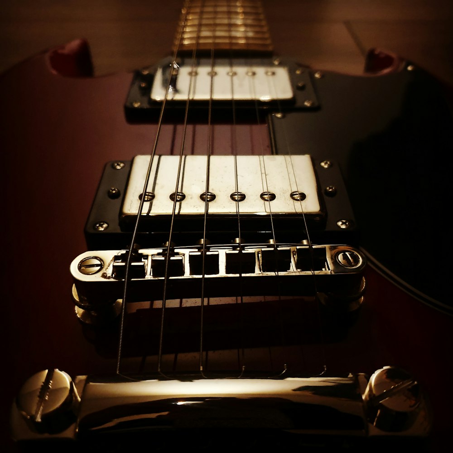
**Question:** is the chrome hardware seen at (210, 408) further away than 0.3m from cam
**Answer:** No.

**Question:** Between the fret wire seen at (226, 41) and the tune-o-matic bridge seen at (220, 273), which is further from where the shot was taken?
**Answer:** fret wire

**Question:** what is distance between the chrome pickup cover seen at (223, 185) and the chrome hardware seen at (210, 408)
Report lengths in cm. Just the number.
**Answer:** 8.9

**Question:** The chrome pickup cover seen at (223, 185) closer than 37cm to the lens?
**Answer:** Yes.

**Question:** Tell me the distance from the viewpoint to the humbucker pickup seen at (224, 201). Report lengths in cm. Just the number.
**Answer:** 22.3

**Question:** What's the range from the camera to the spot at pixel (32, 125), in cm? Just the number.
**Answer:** 28.6

